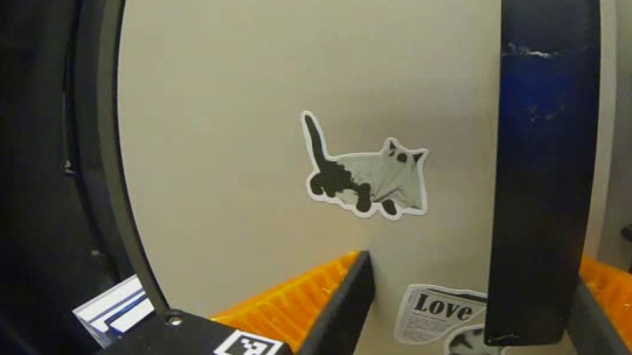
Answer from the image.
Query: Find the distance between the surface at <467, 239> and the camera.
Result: Approx. 13.7 centimeters.
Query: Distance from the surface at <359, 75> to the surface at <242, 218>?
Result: Approx. 9.3 centimeters.
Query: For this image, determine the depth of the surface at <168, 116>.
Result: Approx. 17.7 centimeters.
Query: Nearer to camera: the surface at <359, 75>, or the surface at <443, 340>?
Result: The surface at <359, 75>.
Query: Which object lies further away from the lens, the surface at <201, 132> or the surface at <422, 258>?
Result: The surface at <201, 132>.
